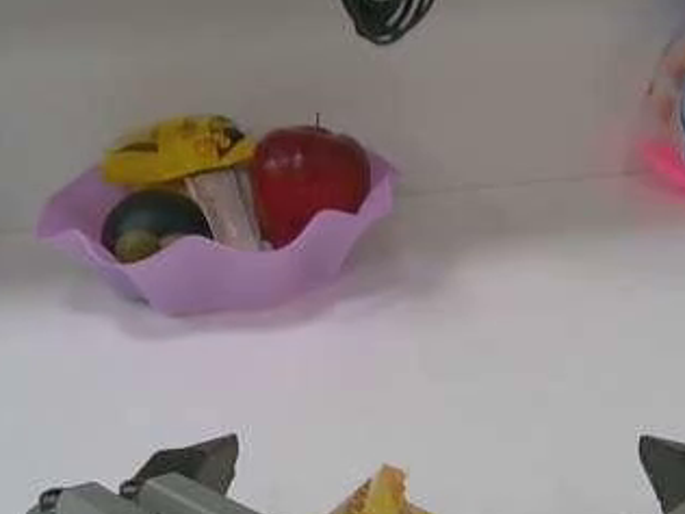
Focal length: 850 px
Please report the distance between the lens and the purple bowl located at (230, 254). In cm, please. About 44.3 cm.
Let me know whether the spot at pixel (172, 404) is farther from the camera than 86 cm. Nope.
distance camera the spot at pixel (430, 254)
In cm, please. About 54.8 cm.
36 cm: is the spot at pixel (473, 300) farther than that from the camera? Yep.
